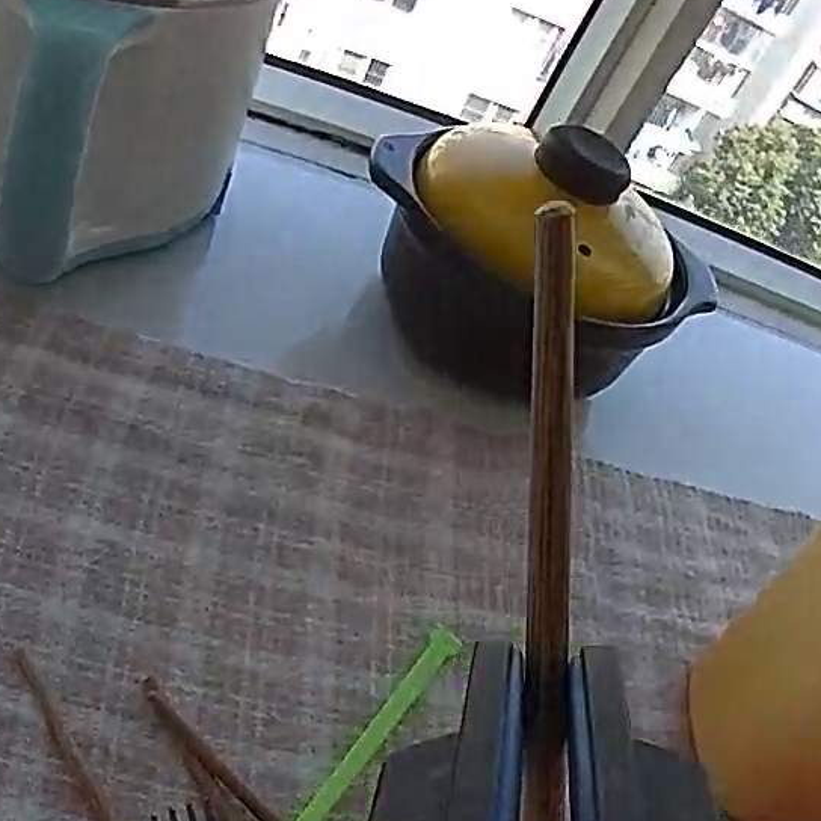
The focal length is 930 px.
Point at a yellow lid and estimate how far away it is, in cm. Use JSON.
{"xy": [488, 180], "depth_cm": 44.1}
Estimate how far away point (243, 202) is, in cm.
49.6
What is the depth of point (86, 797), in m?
0.255
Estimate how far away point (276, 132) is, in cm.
55.6
